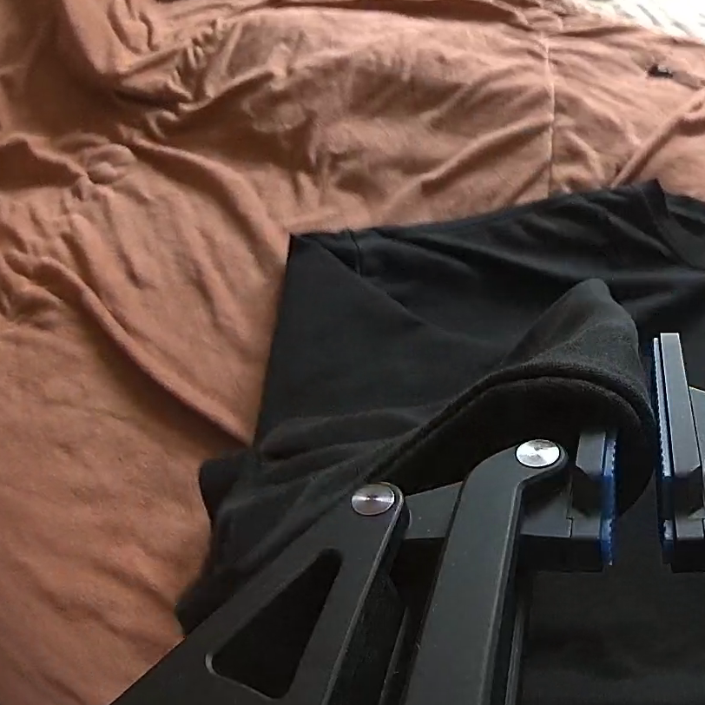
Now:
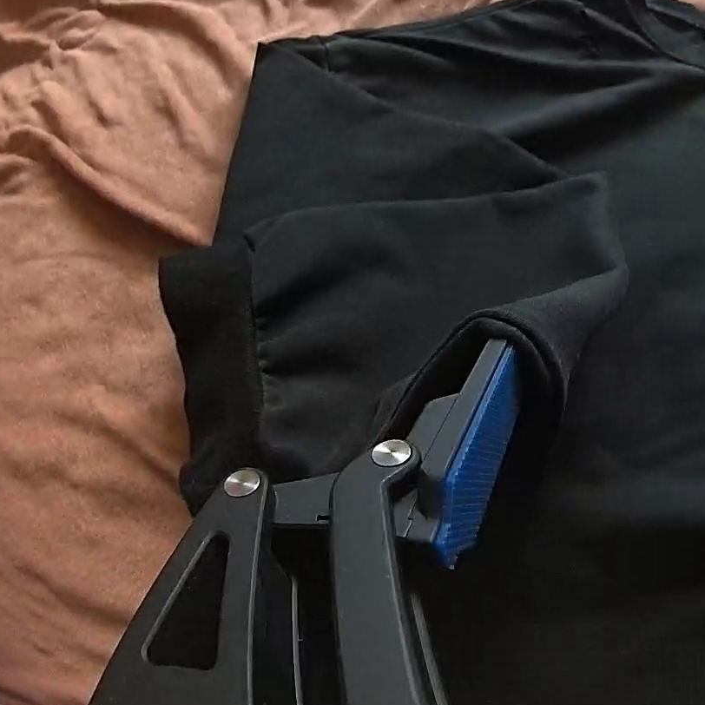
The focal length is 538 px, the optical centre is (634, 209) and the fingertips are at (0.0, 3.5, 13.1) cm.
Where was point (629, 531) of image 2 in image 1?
out of view
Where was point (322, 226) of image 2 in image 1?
[364, 427]
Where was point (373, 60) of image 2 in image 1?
[404, 265]
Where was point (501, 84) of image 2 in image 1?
[527, 297]
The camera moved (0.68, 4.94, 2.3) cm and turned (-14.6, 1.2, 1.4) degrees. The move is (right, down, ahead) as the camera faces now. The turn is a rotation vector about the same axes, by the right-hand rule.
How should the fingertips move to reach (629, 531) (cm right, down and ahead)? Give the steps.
Match in image 1: out of view, so can't triangulate
Depth: about 18.5 cm
Right of the camera: about -0.2 cm
Down from the camera: about 12.7 cm
From the fingertips = (right, down, depth) - fingertips = (-0.2, 12.7, 18.5) - (0.0, 3.5, 13.1) = (-0.2, 9.2, 5.4) cm
Is that point where the fingertips would close? no
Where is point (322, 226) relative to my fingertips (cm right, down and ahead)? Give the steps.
Match in image 1: (364, 427)
Lens distortion: too large to triangulate
Depth: about 20.2 cm
Right of the camera: about -13.4 cm
Down from the camera: about 0.7 cm
From the fingertips = (right, down, depth) - fingertips = (-13.4, 0.7, 20.2) - (0.0, 3.5, 13.1) = (-13.4, -2.8, 7.1) cm
Is that point where the fingertips would close? no
